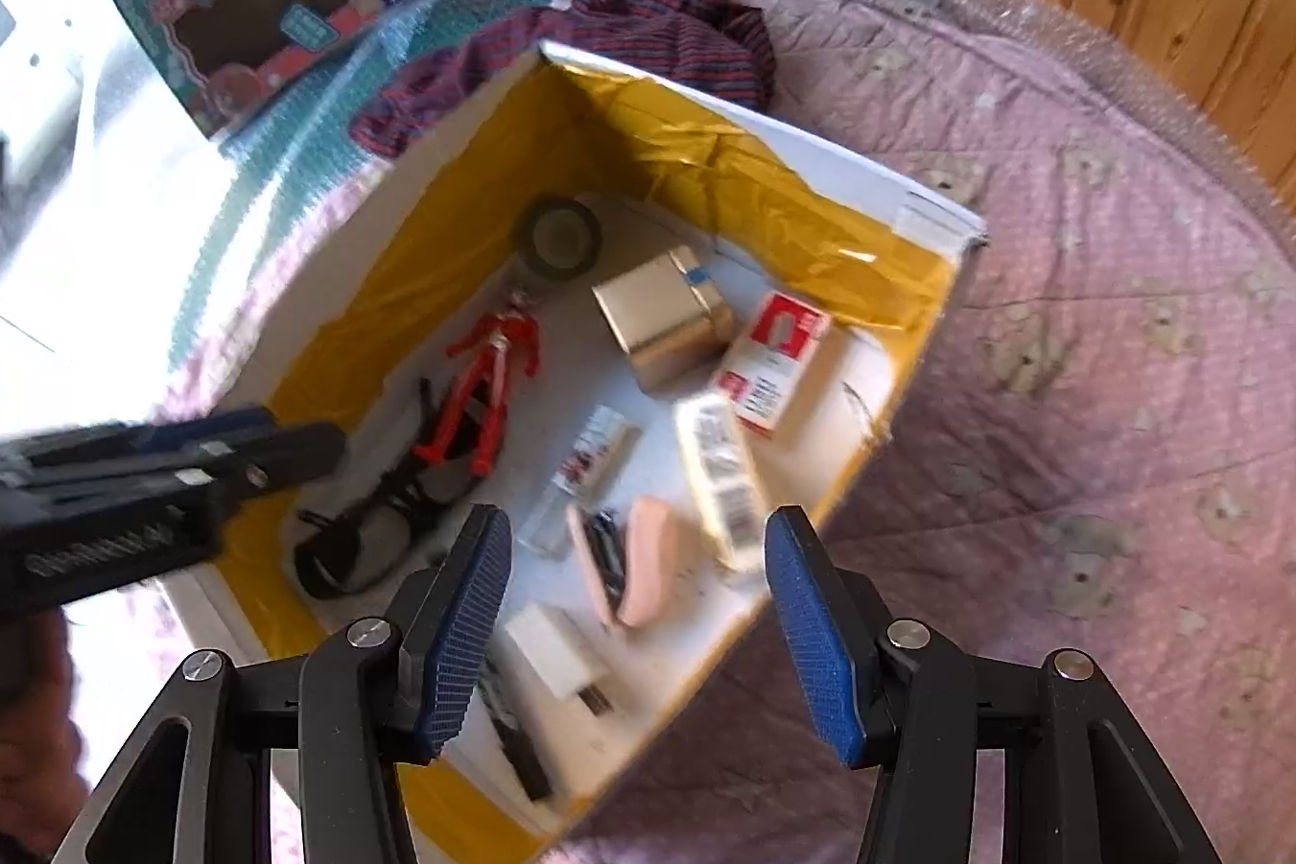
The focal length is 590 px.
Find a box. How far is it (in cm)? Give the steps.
Location: (668, 315)
Opposite edges: (642, 265), (695, 366)
Span in the image = sqrt((695 - 642)^2 + (366 - 265)^2) = 114 px
Real span: about 5.4 cm
Depth = focal length * real span / span in the image = 590 * 5.4 / 114 = 27.9 cm
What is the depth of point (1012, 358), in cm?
27.4
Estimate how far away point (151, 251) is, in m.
0.469
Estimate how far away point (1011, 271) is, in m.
0.295
